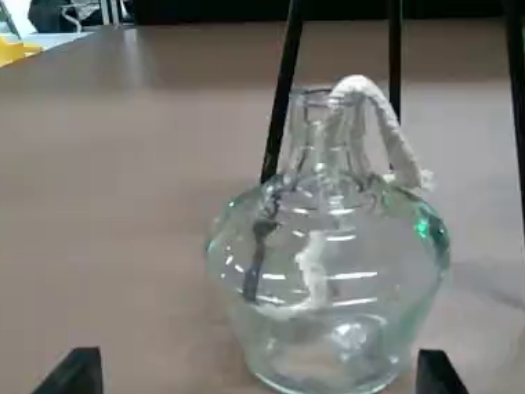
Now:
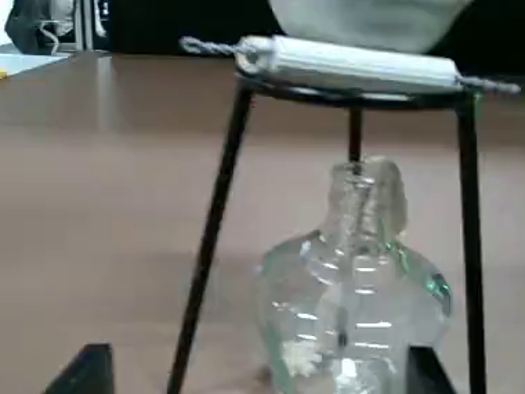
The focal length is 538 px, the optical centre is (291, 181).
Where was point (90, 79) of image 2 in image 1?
[118, 50]
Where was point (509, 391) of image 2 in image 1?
out of view
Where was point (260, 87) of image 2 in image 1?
out of view
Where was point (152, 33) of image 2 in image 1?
[175, 3]
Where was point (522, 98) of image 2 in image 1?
out of view
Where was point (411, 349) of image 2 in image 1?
on the gripper
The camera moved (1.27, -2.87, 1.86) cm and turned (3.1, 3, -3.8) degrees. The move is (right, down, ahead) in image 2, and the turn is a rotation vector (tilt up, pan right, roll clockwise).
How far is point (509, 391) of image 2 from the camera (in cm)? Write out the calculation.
In image 1: out of view, so can't triangulate
Depth ≈ 22.3 cm
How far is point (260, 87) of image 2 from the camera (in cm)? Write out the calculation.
In image 1: out of view, so can't triangulate
Depth ≈ 15.4 cm
